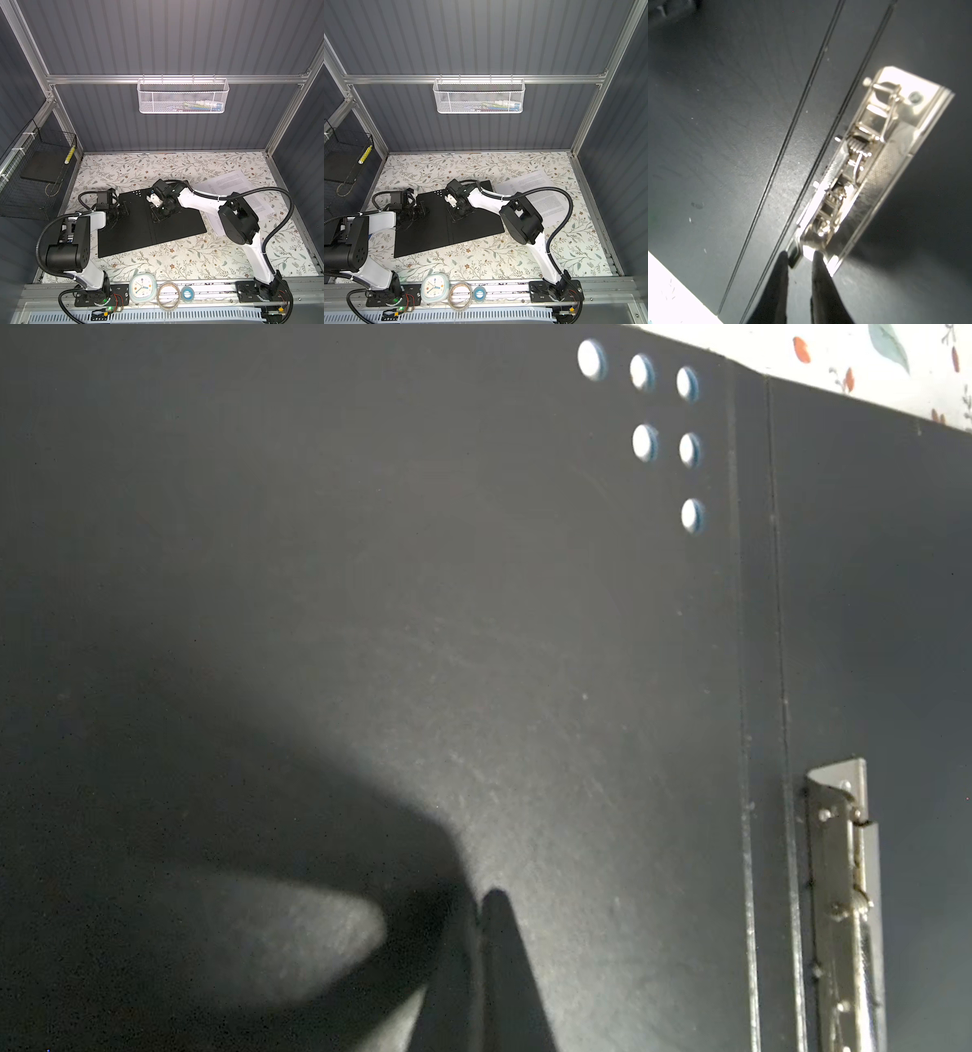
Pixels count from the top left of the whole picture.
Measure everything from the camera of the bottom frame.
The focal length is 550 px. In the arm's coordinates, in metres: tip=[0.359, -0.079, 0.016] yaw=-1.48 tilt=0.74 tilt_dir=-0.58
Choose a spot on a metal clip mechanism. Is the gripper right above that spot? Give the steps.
Metal clip mechanism: at (847, 883)
Spot straight below the gripper: (468, 923)
Error right in the picture ~ 0.111 m
Error up in the picture ~ -0.012 m, ignoring height (the point only appears above the landing spot because of the viewpoint)
Picture right, in the arm's axes = (cos(yaw), sin(yaw)) = (cos(-1.48), sin(-1.48)) = (0.091, -0.996)
Picture up, in the arm's axes = (-sin(yaw), cos(yaw)) = (0.996, 0.091)
Move = error right * picture right + error up * picture up = 0.111 * (0.091, -0.996) + (-0.012) * (0.996, 0.091) = (-0.002, -0.112) m
Target = tip + move = (0.359, -0.079) + (-0.002, -0.112) = (0.357, -0.191) m
Length of the move = sqrt((-0.002)**2 + (-0.112)**2) = 0.112 m
Lined up (within 0.02 m)? 0.112 >= 0.02, so no
